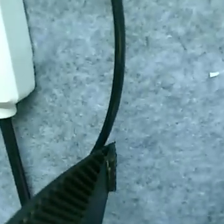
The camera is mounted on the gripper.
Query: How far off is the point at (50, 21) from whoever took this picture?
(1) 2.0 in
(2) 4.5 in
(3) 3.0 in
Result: (2)
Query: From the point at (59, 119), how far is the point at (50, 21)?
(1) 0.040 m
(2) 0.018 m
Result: (1)
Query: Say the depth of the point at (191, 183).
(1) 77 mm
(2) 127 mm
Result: (2)
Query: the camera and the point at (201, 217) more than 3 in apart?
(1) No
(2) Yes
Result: (2)
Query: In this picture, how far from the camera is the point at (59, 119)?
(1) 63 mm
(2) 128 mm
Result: (2)
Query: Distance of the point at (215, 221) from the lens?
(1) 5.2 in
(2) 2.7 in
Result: (1)
